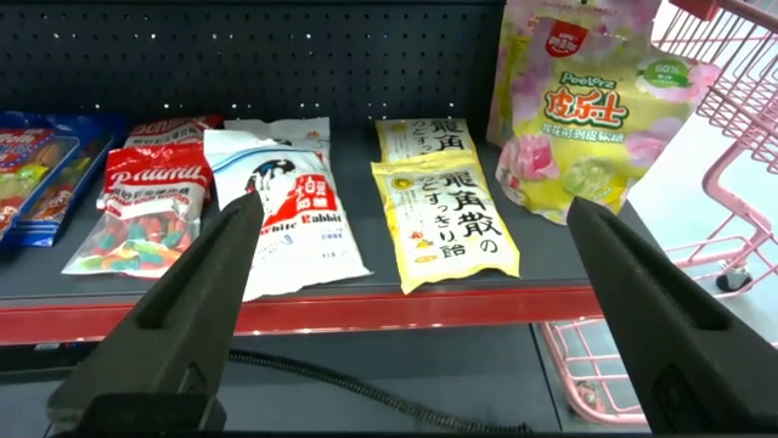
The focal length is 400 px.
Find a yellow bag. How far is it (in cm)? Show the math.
Pixel: (452, 239)
Edges: (391, 233), (495, 207)
Span in the image = sqrt((495 - 391)^2 + (233 - 207)^2) = 107 px
True span: about 11.2 cm
Depth = focal length * true span / span in the image = 400 * 11.2 / 107 = 41.9 cm
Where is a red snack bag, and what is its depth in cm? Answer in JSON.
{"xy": [158, 175], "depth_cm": 41.7}
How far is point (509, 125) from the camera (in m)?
0.492
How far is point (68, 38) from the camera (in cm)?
45.3
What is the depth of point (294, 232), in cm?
35.8
